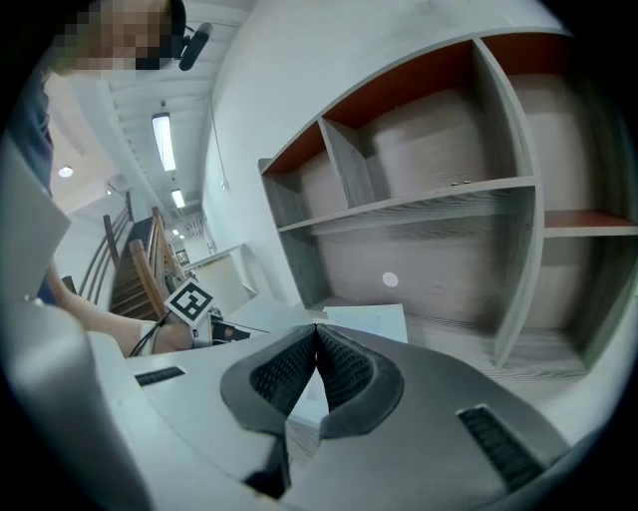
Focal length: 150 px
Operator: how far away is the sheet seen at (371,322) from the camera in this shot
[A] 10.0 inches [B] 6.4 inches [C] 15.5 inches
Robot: C
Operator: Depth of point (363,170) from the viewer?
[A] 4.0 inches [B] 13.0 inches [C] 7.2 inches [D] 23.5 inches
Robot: B
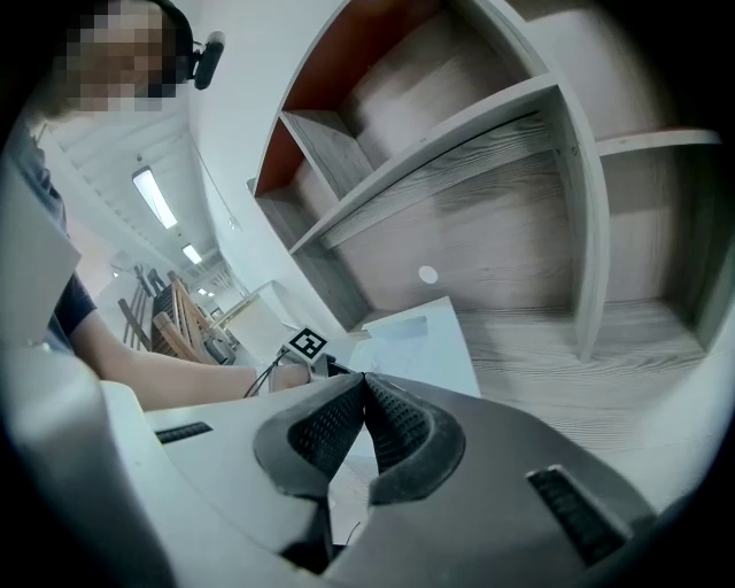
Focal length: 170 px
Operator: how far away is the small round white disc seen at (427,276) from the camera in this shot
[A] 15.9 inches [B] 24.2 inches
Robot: A
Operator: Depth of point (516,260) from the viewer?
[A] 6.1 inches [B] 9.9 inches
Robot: B
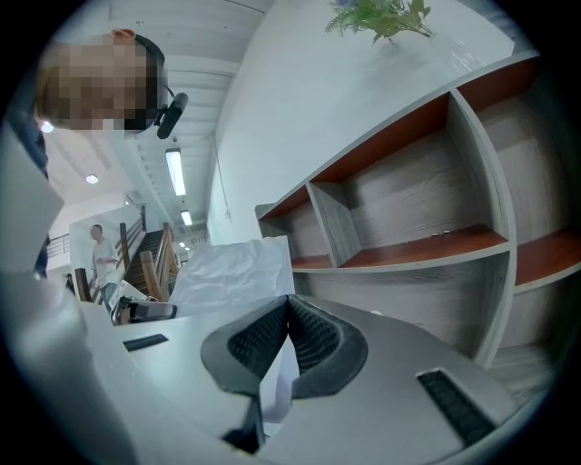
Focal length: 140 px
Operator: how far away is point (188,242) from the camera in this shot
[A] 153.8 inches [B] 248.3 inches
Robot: A
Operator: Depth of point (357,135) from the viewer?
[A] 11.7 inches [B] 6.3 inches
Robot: A
